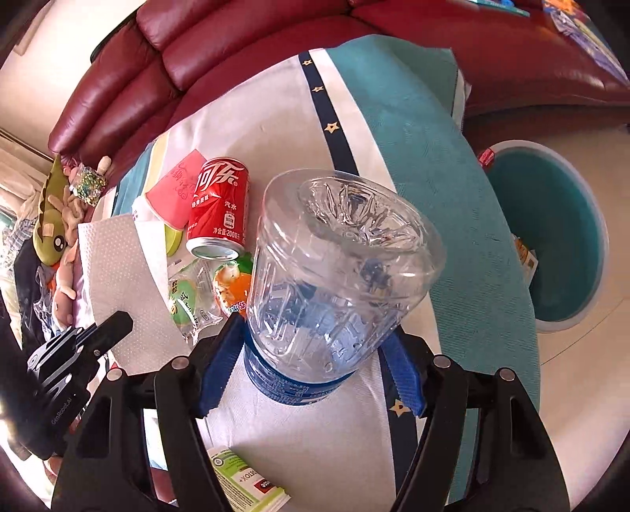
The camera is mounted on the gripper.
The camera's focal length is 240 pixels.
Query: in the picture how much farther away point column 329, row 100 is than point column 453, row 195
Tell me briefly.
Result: Approximately 3.2 inches.
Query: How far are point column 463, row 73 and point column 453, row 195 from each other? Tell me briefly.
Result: Approximately 13.5 inches.
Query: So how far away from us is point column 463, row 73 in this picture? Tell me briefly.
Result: 11.1 inches.
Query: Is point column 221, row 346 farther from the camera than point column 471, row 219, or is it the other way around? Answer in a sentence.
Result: It would be point column 471, row 219.
